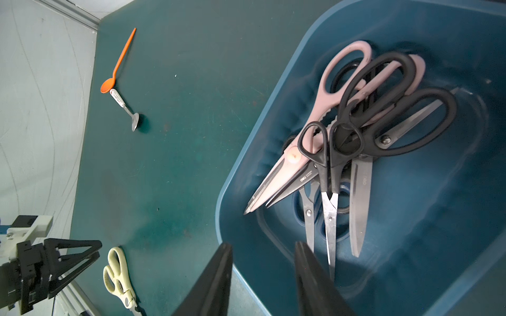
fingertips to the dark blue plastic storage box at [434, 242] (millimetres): 138
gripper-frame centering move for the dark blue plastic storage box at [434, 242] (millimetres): 132 to the right, 26 down
